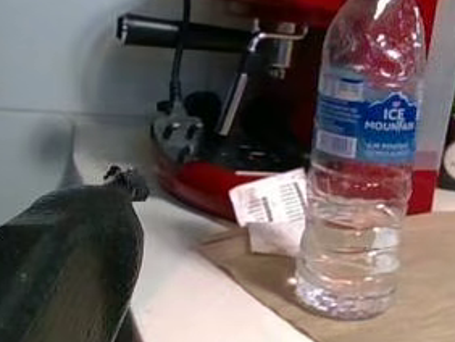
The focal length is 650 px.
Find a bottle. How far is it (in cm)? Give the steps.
Pixel: (375, 57)
Endpoints: (315, 128), (415, 141)
Size in the image = sqrt((415 - 315)^2 + (141 - 128)^2) = 101 px
Actual size ≈ 5.9 cm
Distance from the camera = focal length * actual size / size in the image = 650 * 5.9 / 101 = 38.0 cm
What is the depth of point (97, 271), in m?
0.079
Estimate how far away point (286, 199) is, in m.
0.543
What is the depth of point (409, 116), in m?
0.373
